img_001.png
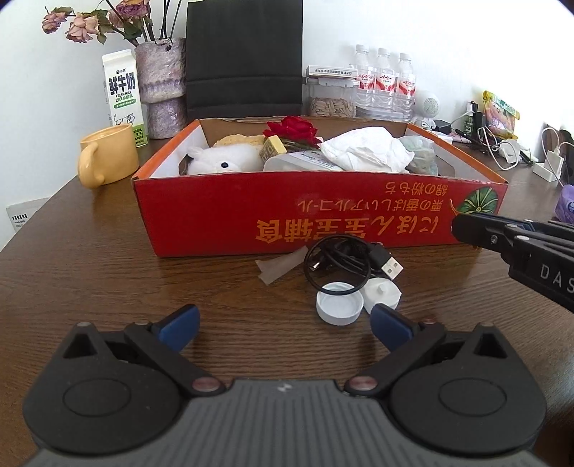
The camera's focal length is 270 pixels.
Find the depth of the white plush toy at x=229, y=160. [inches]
9.5

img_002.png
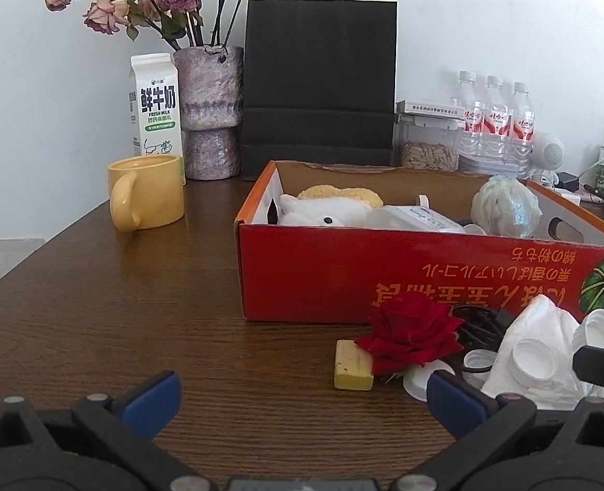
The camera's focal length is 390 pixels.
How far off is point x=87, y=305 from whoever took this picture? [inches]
11.0

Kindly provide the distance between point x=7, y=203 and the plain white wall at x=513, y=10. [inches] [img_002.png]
50.9

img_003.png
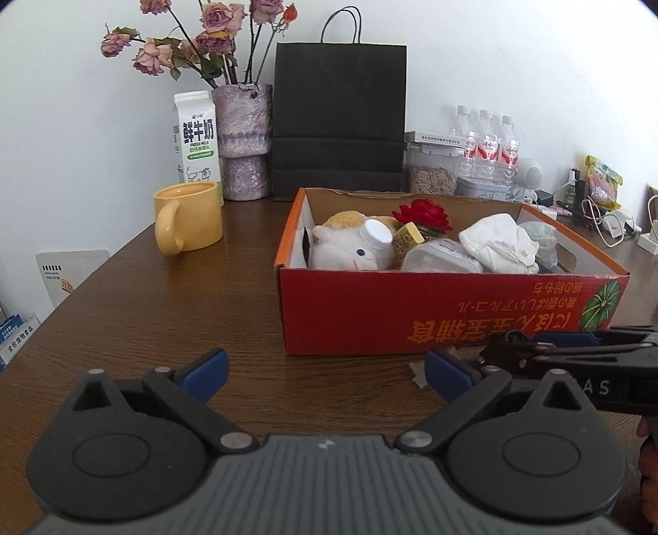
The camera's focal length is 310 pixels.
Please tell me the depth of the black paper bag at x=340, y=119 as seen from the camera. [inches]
20.8

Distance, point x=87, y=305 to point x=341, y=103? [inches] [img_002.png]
19.7

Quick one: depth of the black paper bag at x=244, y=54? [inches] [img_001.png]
18.2

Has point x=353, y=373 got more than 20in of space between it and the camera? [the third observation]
Nope

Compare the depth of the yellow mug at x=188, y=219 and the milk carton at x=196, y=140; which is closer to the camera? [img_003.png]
yellow mug

